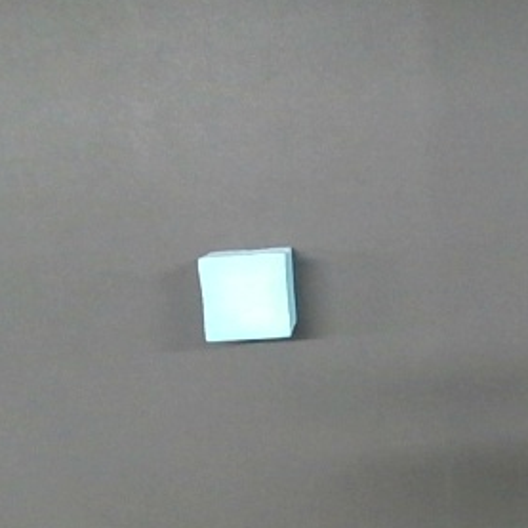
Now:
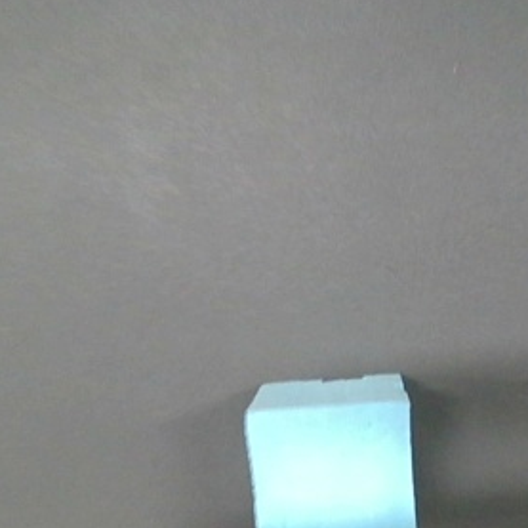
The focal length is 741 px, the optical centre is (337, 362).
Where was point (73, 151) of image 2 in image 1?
[103, 113]
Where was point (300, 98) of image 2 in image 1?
[234, 84]
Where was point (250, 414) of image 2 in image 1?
[200, 259]
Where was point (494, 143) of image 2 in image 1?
[345, 113]
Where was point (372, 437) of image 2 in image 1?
[268, 271]
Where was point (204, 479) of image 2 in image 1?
[179, 308]
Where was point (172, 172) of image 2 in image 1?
[160, 127]
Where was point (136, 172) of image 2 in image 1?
[140, 126]
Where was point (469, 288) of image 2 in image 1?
[332, 197]
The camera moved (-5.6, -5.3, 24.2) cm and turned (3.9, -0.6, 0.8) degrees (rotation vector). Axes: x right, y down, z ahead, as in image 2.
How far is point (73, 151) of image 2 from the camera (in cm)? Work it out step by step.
Same point in image 1: (103, 113)
Lens distortion: small
Corrected for the turn = (103, 113) rotated by (-3.9, 0.6, -0.8) degrees = (113, 172)
Disparity in x = 113 − 73 = 40 px
Pixels from centre = 113 − 337 = -224 px
Depth = (focal length × move right − pixels from centre × move ahead) ÷ disparity = (741 × (-5.6) − (-224) × 24.2) ÷ 40 = (-4149.6 − (-5420.8)) ÷ 40 = 1271.2 ÷ 40 = 31.8 cm
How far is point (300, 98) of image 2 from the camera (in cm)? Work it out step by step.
Same point in image 1: (234, 84)
Lens distortion: small
Corrected for the turn = (234, 84) rotated by (-3.9, 0.6, -0.8) degrees = (241, 142)
Disparity in x = 241 − 300 = -59 px
Pixels from centre = 241 − 337 = -96 px
Depth = (focal length × move right − pixels from centre × move ahead) ÷ disparity = (741 × (-5.6) − (-96) × 24.2) ÷ (-59) = (-4149.6 − (-2323.2)) ÷ (-59) = -1826.4 ÷ (-59) = 31.0 cm
